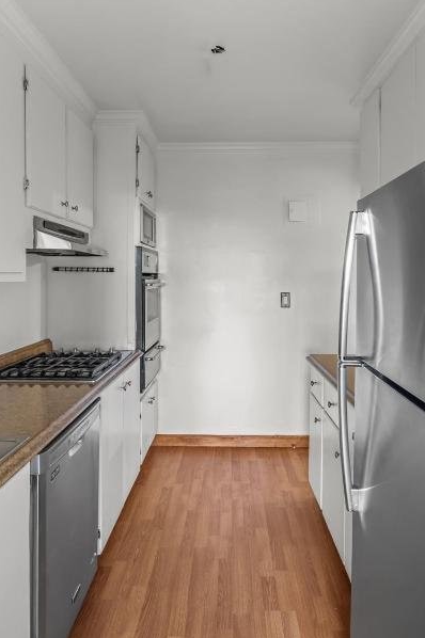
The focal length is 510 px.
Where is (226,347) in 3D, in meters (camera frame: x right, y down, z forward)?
(0.12, 0.23, 4.17)

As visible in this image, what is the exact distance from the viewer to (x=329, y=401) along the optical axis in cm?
253

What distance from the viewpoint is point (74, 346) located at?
3.26 metres

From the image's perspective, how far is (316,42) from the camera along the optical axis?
88.2 inches

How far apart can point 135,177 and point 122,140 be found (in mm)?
258

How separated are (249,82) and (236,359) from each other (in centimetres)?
219

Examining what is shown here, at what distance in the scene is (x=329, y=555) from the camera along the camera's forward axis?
2608 millimetres

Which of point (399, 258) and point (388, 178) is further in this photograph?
point (388, 178)

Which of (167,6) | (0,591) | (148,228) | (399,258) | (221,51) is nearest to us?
(399,258)

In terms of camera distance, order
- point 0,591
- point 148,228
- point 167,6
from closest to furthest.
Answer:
point 0,591, point 167,6, point 148,228

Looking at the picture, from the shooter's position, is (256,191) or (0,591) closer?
(0,591)

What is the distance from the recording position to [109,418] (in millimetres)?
2509

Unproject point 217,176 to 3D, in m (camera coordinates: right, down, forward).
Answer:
(0.04, -1.16, 4.06)

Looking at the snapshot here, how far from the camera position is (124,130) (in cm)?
320

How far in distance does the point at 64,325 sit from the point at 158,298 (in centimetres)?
88

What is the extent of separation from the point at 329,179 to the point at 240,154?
0.75 m

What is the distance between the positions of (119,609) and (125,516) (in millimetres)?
806

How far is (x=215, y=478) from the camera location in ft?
11.7

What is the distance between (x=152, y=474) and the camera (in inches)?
143

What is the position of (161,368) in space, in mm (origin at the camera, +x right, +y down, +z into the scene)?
(-412, 399, 4174)

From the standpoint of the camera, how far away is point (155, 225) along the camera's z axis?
155 inches

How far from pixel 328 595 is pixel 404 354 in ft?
5.61

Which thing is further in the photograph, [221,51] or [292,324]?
[292,324]
